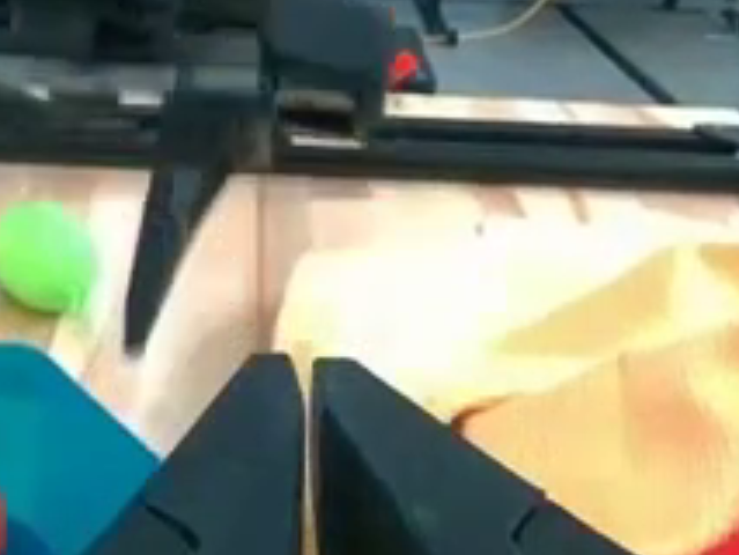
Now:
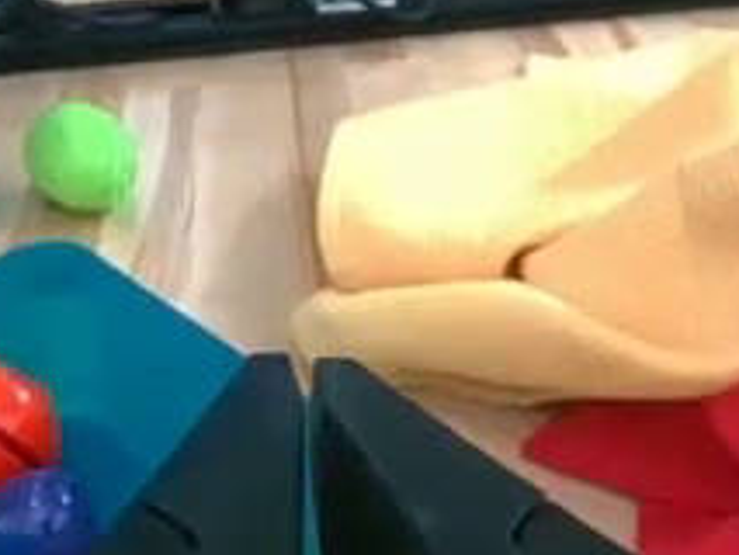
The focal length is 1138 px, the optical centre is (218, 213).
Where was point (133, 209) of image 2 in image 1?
[89, 317]
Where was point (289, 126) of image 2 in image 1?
[251, 254]
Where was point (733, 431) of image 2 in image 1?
out of view
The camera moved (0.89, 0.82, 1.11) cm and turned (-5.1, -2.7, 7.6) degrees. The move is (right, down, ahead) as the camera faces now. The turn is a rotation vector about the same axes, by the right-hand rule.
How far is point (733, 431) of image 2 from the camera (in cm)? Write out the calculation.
In image 1: out of view, so can't triangulate
Depth ~ 30.0 cm
